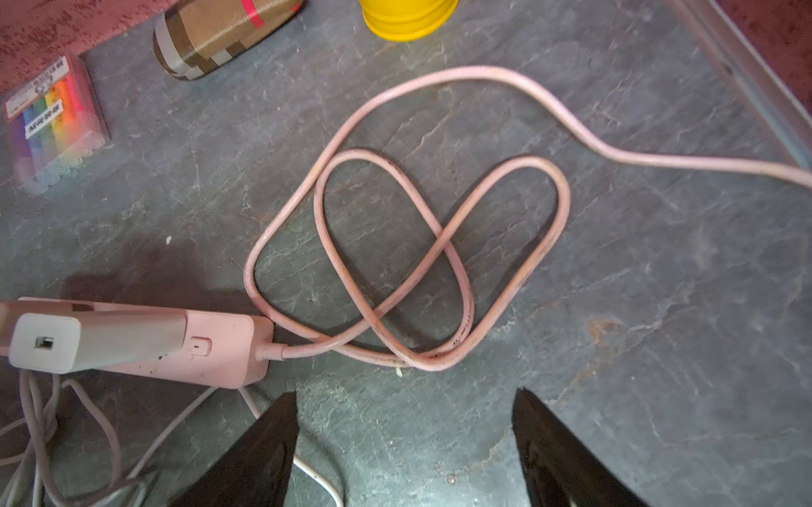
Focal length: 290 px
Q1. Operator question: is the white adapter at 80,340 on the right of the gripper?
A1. No

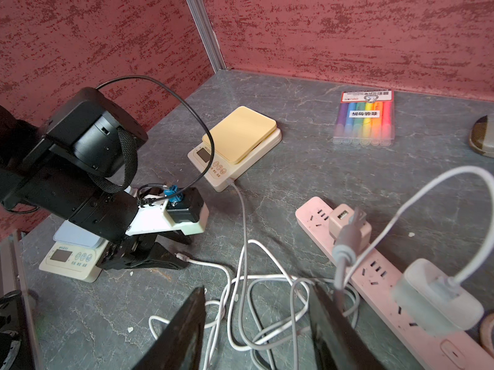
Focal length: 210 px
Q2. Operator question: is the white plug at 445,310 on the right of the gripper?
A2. Yes

